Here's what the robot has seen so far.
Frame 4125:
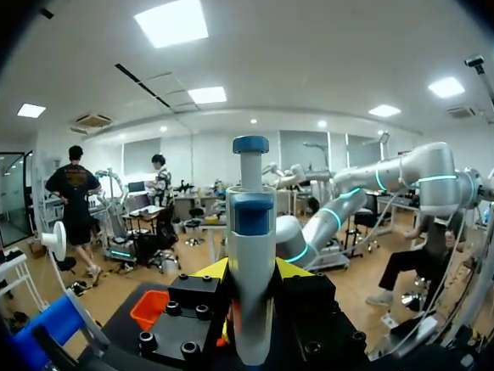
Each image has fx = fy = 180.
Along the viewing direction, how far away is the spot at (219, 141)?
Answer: about 5.1 m
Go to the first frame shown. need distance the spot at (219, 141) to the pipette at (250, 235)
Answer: about 5.3 m
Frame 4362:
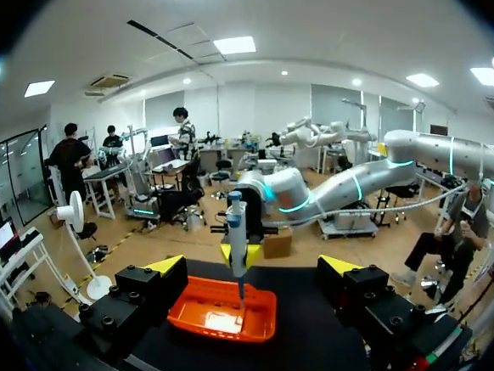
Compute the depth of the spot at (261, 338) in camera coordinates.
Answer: about 0.3 m
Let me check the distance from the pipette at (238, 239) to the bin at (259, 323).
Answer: about 0.3 m
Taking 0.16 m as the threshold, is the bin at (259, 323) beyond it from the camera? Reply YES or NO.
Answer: YES
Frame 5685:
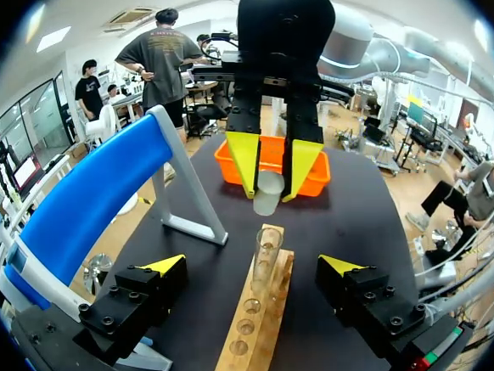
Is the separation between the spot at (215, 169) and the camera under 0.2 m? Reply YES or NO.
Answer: NO
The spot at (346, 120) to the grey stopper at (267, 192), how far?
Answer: about 3.9 m
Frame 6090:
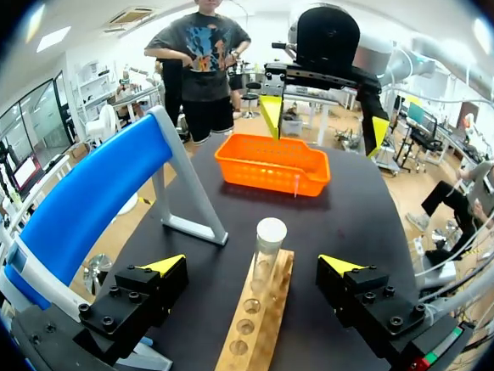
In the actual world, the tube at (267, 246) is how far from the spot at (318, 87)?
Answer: about 0.2 m
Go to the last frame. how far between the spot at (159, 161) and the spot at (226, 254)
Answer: about 0.2 m
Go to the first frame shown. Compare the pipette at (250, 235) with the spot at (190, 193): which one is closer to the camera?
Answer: the pipette at (250, 235)
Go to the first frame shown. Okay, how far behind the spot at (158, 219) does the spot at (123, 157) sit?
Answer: about 3.0 m
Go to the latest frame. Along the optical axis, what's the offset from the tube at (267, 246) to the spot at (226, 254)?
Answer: about 0.2 m
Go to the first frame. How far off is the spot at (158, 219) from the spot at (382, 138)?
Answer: about 5.1 m
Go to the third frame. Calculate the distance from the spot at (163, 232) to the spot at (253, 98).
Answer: about 0.4 m
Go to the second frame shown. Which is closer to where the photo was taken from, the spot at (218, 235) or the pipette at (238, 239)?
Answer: the pipette at (238, 239)
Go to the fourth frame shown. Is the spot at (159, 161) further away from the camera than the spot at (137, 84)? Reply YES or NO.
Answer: NO
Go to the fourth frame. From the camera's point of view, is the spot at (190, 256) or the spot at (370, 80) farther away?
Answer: the spot at (190, 256)
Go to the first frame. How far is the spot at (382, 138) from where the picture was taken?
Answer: about 3.5 m
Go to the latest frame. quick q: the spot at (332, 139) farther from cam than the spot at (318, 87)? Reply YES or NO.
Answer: YES
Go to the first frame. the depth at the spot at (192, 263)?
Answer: about 2.3 m
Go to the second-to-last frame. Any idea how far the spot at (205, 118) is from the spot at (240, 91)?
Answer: about 2.3 m
